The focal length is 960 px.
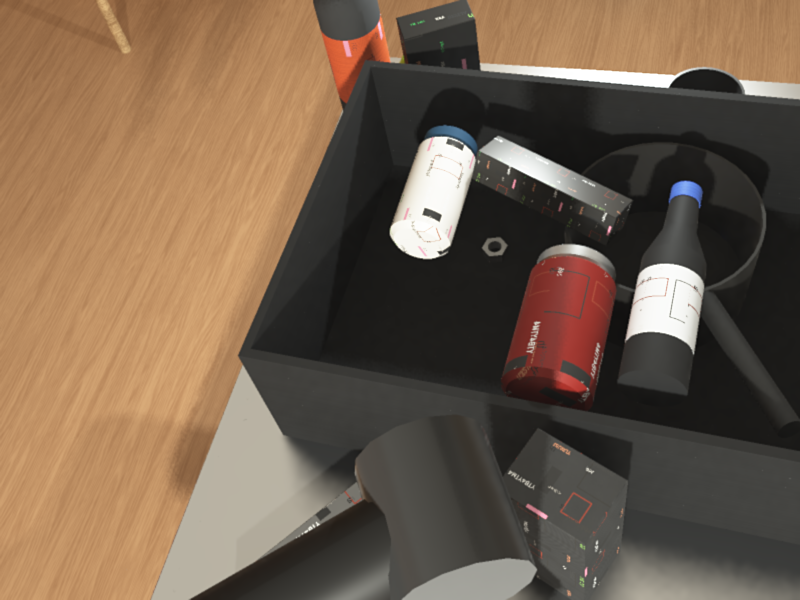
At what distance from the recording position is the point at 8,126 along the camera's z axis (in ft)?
8.003

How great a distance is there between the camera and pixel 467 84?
3.509ft

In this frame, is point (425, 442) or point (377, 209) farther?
point (377, 209)

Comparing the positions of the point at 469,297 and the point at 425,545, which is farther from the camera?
the point at 469,297

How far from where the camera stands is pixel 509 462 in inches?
36.34

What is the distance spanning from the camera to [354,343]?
3.557 feet

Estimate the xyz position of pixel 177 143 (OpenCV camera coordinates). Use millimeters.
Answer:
(-537, -378, 2311)

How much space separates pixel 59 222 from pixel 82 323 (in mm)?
311

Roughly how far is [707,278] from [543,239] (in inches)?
7.48

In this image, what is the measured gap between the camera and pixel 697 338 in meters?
0.998

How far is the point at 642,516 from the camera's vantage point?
3.041 ft

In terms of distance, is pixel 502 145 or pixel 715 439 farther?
pixel 502 145

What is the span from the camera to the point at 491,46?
233.3 cm

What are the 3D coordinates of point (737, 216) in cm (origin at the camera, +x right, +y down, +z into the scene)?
(36.5, -9.0, 103.4)

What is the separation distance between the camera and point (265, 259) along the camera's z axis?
206.9 centimetres

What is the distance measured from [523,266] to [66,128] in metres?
1.669

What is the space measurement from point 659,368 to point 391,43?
1.747 meters

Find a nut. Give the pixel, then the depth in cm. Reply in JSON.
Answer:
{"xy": [495, 255], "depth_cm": 110.6}
